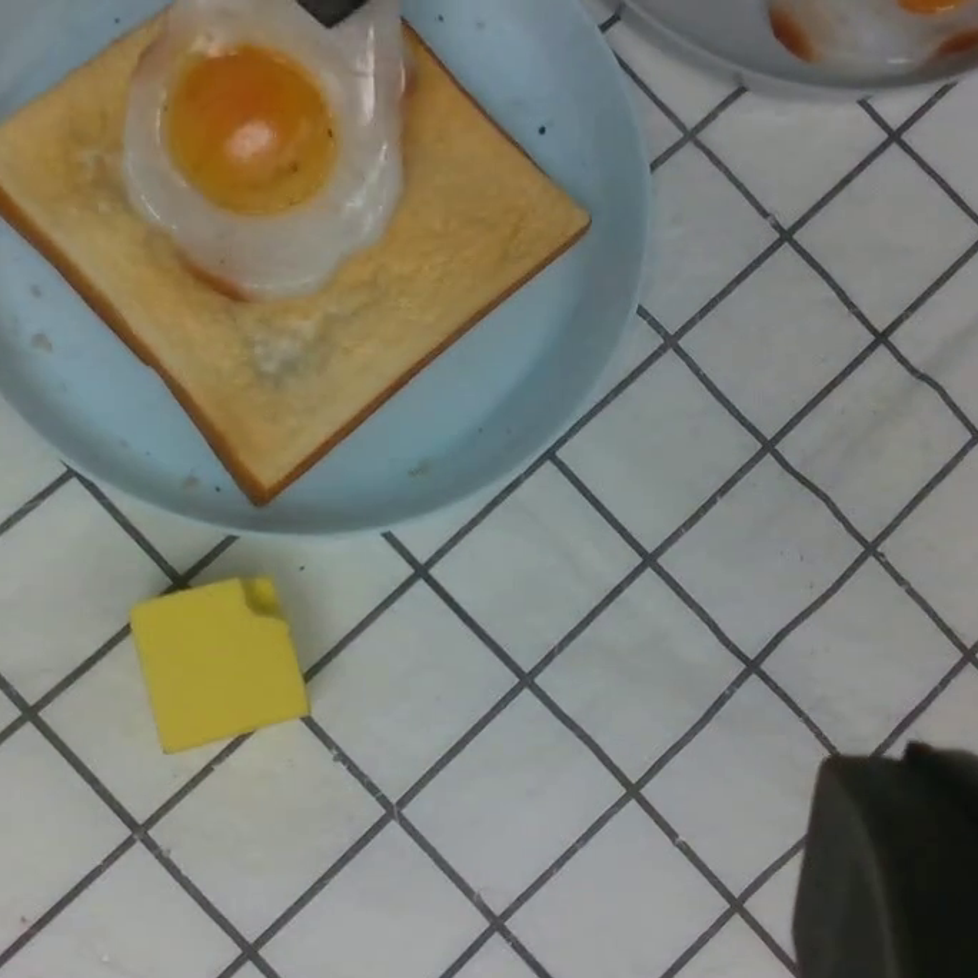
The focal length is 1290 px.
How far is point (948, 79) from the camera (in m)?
0.37
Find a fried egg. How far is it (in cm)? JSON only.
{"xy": [265, 90], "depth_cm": 31.0}
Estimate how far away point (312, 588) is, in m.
0.33
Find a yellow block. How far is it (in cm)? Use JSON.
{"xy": [213, 645], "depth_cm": 29.3}
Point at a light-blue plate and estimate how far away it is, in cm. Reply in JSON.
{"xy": [494, 398], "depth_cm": 34.9}
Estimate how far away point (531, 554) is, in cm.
34.2
